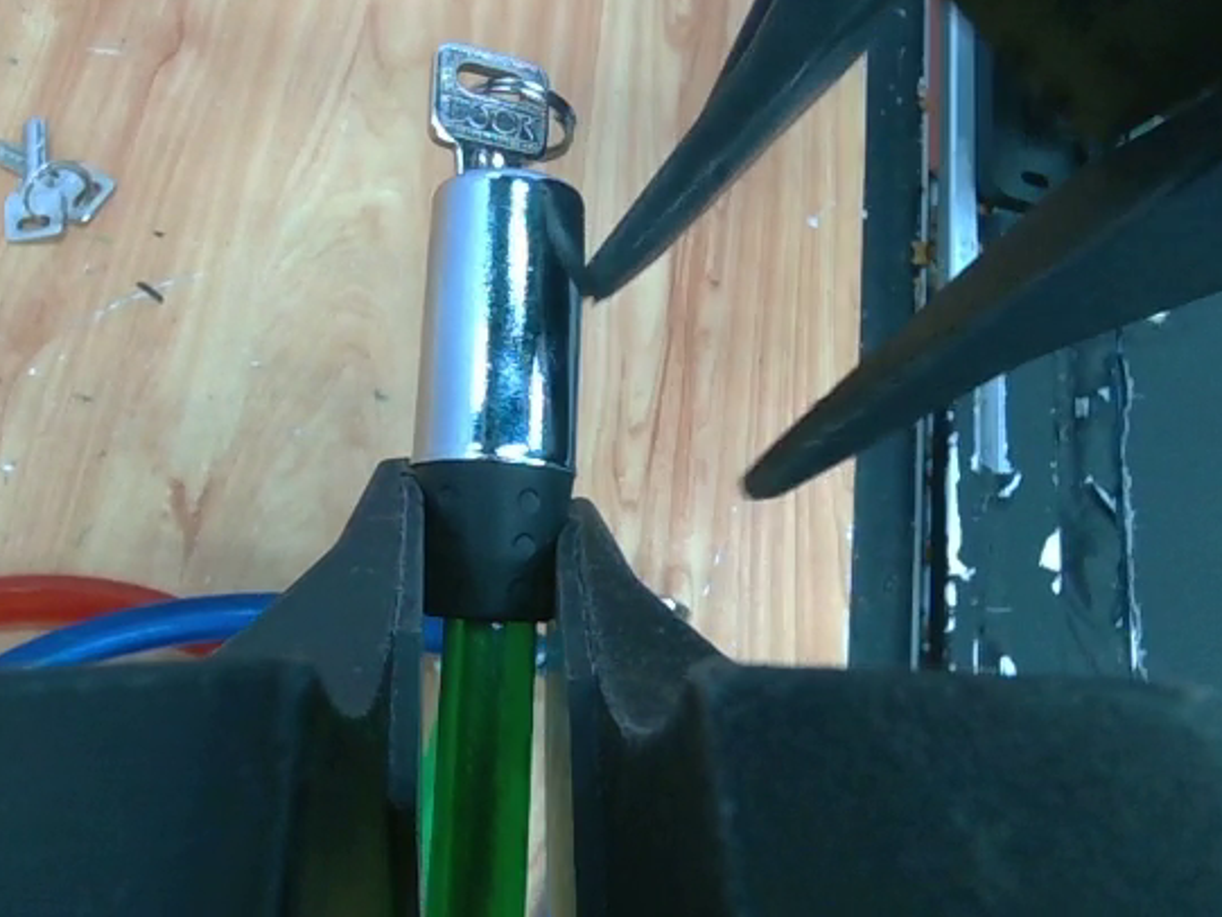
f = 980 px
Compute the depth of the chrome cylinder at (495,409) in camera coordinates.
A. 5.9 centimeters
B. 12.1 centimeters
B
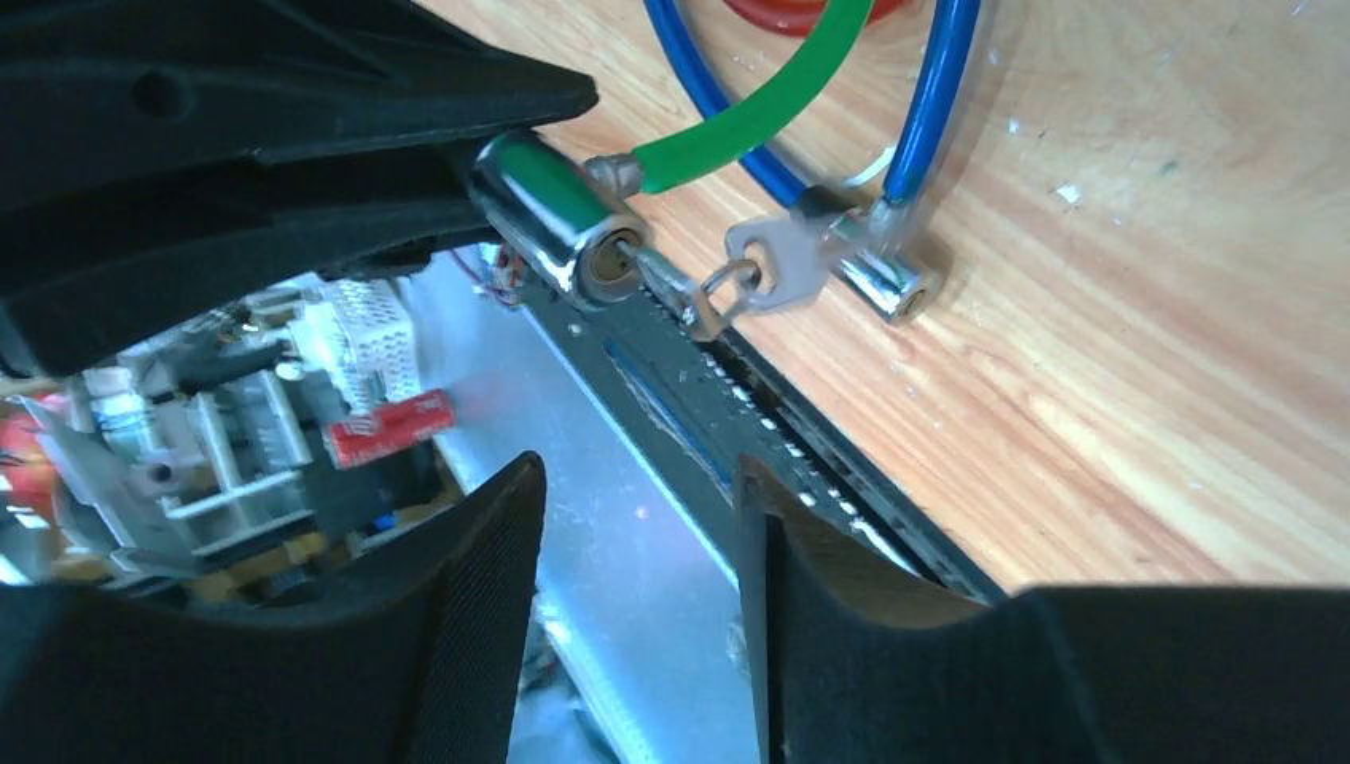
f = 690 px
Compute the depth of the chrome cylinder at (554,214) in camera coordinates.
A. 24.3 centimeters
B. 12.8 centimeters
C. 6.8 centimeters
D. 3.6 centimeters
B
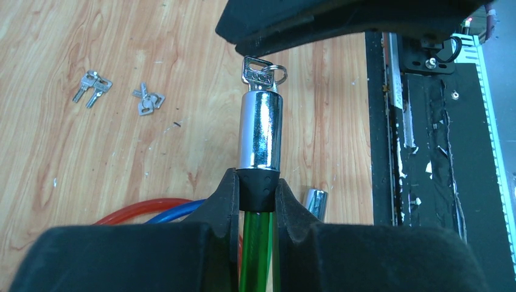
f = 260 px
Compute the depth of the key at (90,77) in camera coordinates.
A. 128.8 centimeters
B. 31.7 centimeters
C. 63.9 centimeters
B
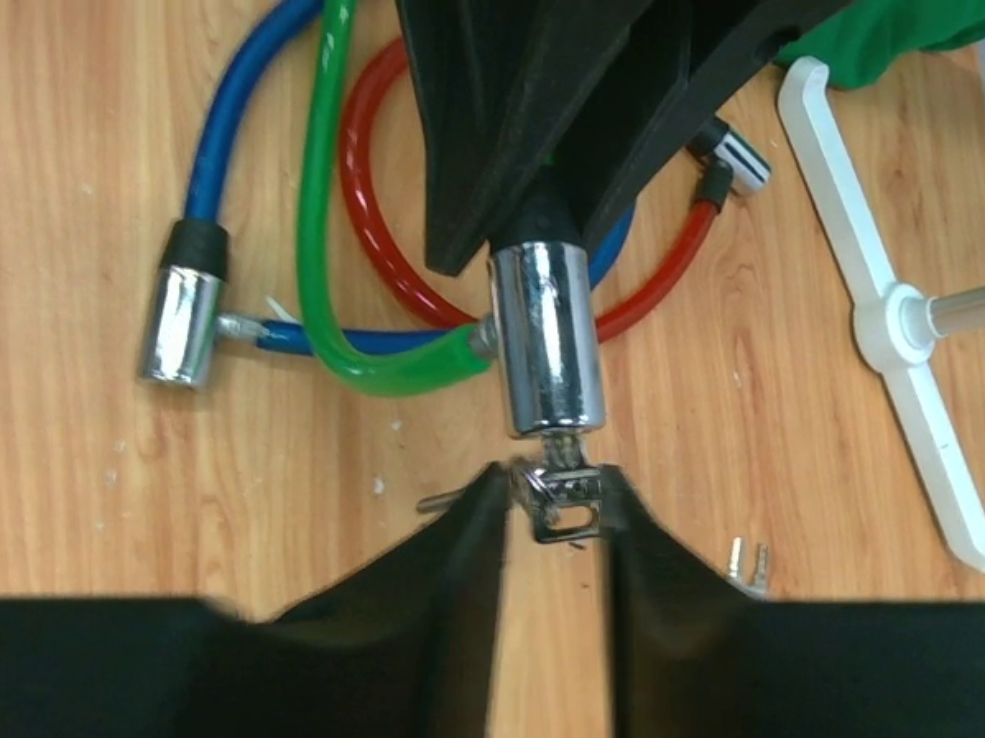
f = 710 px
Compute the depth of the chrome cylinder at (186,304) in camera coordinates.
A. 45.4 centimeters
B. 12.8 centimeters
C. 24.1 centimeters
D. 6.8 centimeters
C
